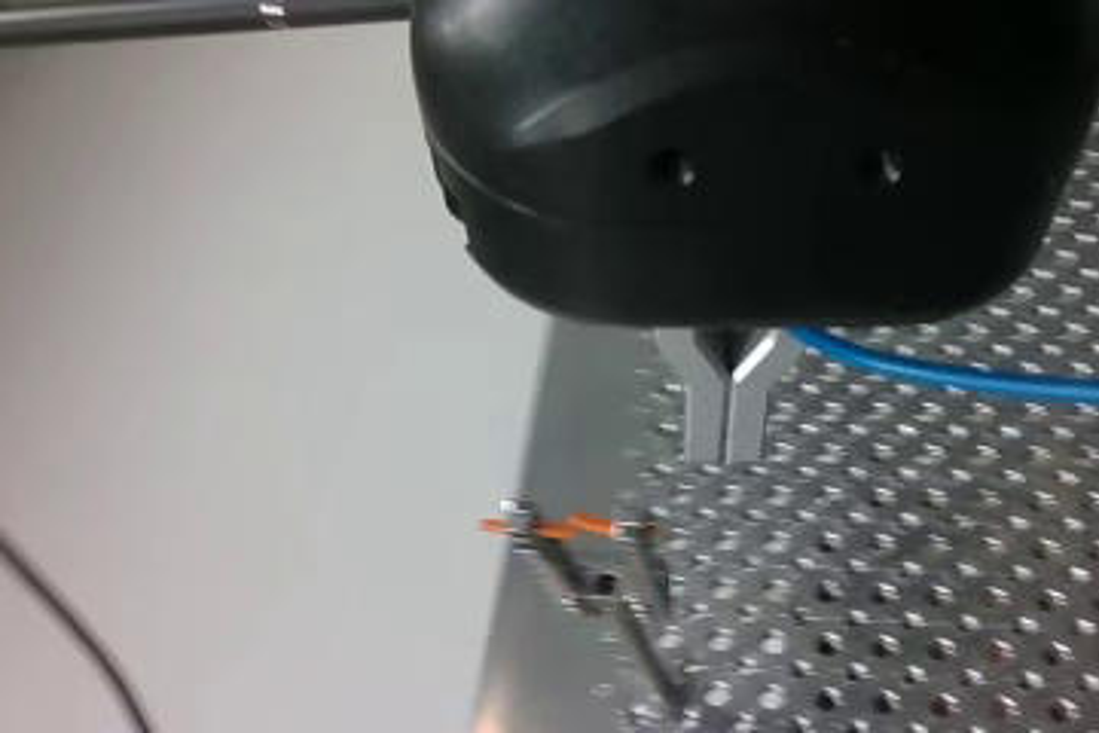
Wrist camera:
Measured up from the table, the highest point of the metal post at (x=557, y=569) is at 6 inches.
